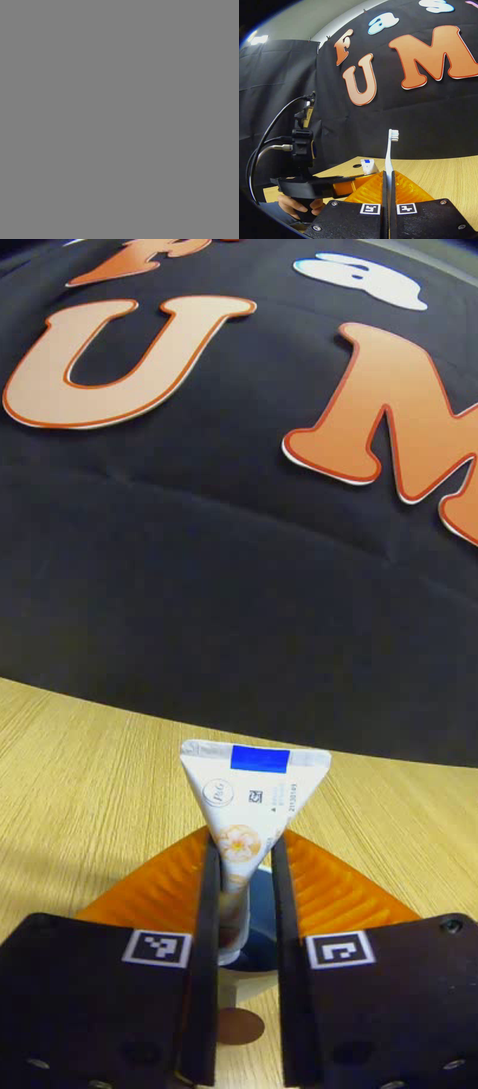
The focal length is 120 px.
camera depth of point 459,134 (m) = 0.343
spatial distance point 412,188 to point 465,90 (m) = 0.437
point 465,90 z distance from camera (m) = 0.283
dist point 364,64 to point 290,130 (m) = 0.788
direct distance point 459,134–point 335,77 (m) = 0.913
